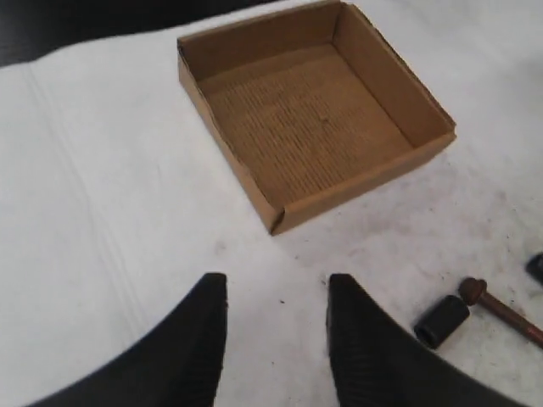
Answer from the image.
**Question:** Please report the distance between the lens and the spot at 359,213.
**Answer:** The spot at 359,213 sits about 30.5cm away.

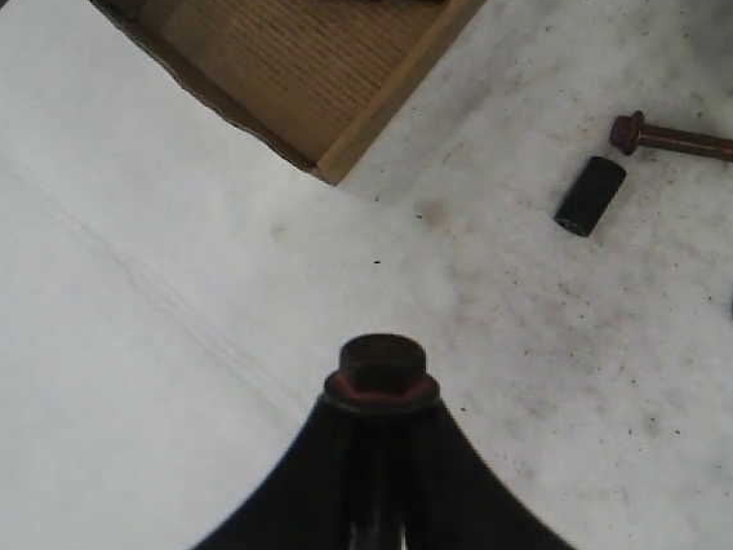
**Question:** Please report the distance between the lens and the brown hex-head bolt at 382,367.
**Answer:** The brown hex-head bolt at 382,367 sits about 10.6cm away.

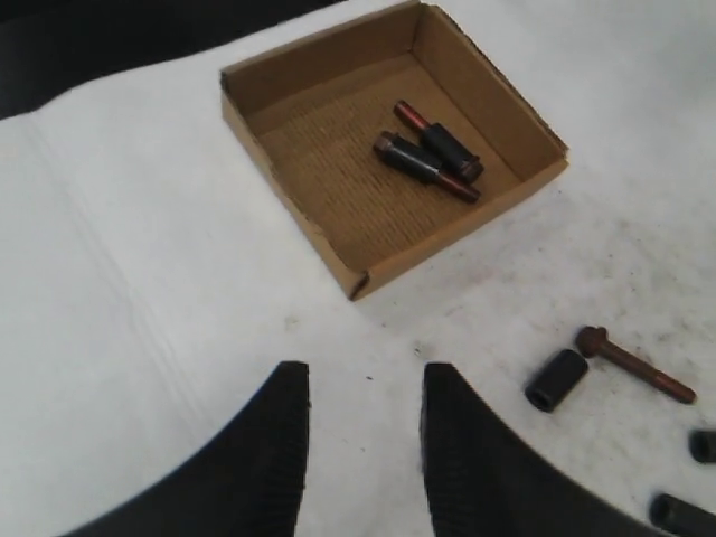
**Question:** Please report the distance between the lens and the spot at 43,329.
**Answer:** The spot at 43,329 sits about 27.4cm away.

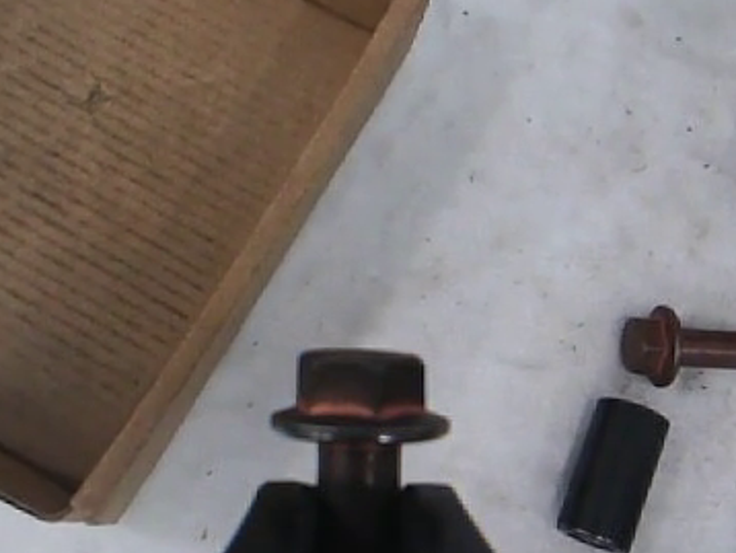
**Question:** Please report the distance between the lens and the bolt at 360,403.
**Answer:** The bolt at 360,403 sits about 10.9cm away.

